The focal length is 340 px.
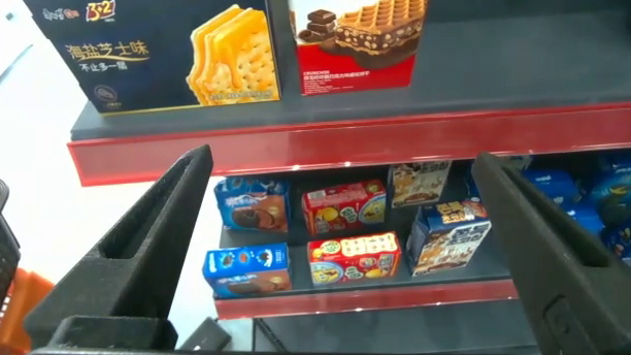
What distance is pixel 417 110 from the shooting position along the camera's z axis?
285 millimetres

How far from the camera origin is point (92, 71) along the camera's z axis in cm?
26.3

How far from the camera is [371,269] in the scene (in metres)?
0.574

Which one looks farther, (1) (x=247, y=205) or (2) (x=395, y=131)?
(1) (x=247, y=205)

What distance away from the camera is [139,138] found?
0.281m

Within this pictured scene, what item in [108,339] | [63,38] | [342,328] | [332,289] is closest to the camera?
[108,339]

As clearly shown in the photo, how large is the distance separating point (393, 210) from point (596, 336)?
59.8 cm

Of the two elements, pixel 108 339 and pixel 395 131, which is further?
pixel 395 131

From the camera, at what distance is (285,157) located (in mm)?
289

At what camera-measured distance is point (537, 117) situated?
0.283 m

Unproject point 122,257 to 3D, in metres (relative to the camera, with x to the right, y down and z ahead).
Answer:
(-0.048, 0.020, 0.084)

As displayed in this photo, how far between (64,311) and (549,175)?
27.29 inches

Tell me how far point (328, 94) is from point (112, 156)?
19.1cm

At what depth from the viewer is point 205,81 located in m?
0.272

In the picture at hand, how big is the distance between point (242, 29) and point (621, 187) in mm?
718

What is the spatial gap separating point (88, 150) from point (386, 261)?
0.448m

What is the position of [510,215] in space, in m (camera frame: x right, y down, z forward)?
(0.060, 0.012, 0.103)

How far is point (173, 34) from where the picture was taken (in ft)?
0.799

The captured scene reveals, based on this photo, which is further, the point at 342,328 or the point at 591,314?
the point at 342,328

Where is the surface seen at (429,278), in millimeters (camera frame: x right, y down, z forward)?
(197, 174, 584)

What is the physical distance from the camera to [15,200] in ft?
4.583

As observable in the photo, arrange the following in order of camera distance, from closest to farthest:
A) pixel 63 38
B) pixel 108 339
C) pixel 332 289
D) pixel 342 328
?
1. pixel 108 339
2. pixel 63 38
3. pixel 332 289
4. pixel 342 328

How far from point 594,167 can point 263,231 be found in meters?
0.624
